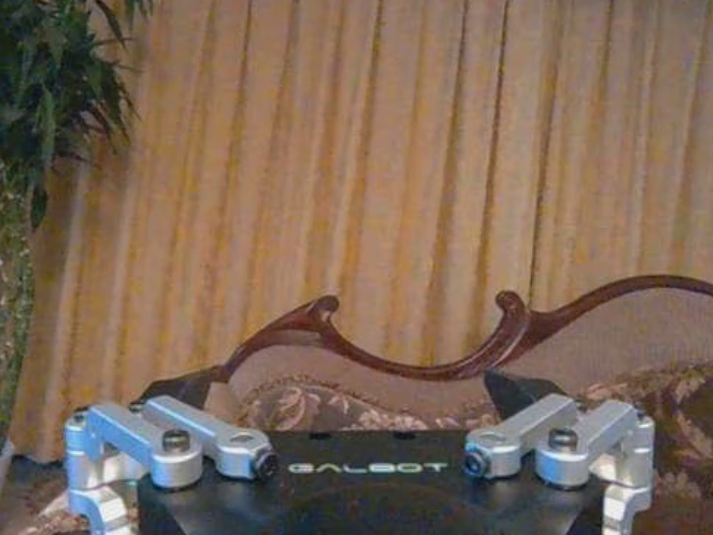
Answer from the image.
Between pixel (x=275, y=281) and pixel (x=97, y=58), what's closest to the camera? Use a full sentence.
Of pixel (x=275, y=281) and pixel (x=97, y=58), the shallower in depth is pixel (x=97, y=58).
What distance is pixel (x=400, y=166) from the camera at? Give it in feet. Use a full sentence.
In this image, the depth of pixel (x=400, y=166) is roughly 7.6 feet.
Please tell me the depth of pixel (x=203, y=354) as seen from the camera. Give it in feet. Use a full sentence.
Pixel (x=203, y=354) sits 7.6 feet from the camera.
